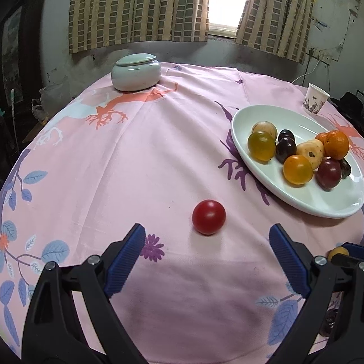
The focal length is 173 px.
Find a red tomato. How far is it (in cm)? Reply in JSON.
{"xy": [209, 217], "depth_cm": 15.2}
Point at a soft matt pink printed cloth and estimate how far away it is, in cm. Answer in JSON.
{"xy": [156, 157], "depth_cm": 22.1}
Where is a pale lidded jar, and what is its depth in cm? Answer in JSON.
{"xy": [136, 73], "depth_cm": 33.6}
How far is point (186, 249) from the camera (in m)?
0.149
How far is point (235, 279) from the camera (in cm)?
13.4
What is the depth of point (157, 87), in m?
0.398
